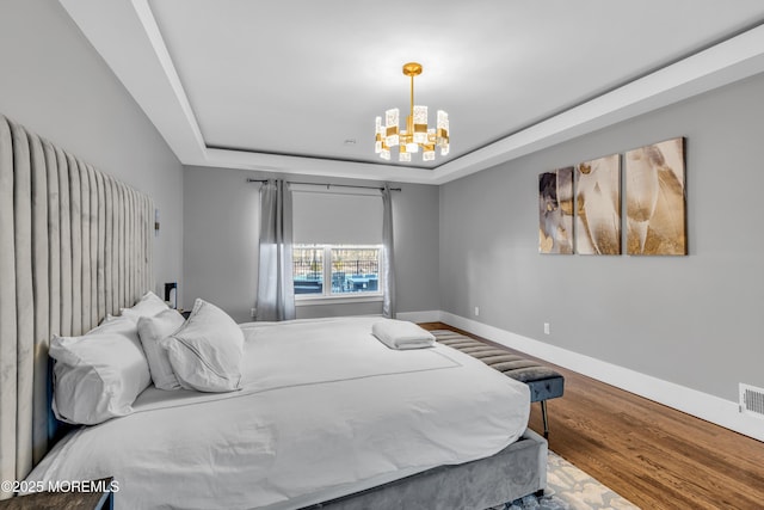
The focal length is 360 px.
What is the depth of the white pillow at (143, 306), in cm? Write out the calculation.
Edge pixels: (121, 316), (160, 298)
Actual span ≈ 29.0 cm
Span in the image = √((160 - 121)² + (316 - 298)²) = 43 px
Distance from the camera = focal length × actual span / span in the image = 360 × 29.0 / 43 = 242.8 cm
